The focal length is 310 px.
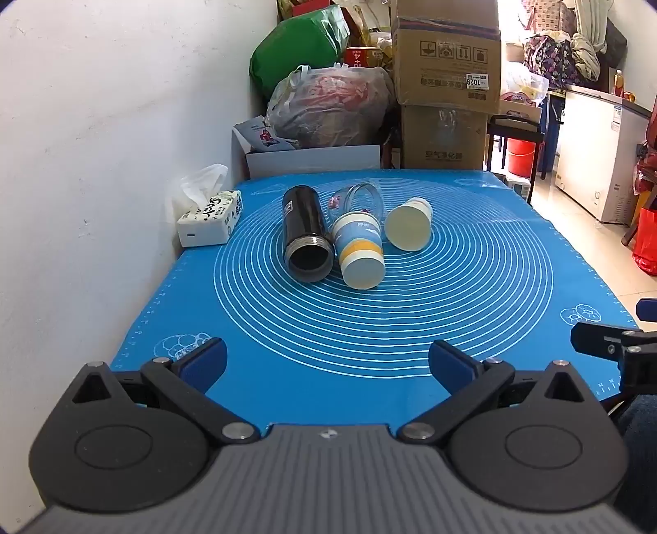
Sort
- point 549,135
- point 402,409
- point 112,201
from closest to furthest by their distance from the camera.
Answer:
point 402,409, point 112,201, point 549,135

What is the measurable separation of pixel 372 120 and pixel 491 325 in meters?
0.704

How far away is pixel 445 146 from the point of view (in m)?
0.775

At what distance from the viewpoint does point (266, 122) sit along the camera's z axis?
26.57 inches

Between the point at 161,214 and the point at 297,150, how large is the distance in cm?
42.8

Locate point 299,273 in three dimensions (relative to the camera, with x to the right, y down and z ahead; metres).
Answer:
(-0.039, 0.006, 0.383)

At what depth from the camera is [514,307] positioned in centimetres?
32.4

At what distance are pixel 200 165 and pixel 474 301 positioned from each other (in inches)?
22.56

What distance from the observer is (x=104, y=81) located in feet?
0.892

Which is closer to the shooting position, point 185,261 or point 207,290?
point 207,290

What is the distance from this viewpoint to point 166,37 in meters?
0.382

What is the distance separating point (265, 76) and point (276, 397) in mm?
934

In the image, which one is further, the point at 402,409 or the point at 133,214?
the point at 133,214

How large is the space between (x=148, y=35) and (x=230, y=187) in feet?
1.503

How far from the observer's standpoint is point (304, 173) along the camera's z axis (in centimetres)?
79.3

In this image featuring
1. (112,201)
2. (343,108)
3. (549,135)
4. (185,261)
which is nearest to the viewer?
(112,201)

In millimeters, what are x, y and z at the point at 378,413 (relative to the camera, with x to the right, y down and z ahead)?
(41, 125, 241)

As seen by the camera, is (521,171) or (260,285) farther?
(521,171)

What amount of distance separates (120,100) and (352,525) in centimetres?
50.6

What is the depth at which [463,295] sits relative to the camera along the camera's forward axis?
35.4 centimetres

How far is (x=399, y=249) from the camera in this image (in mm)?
450

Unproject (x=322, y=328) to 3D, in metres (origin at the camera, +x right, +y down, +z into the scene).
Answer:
(-0.009, 0.065, 0.331)

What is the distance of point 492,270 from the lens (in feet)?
1.281
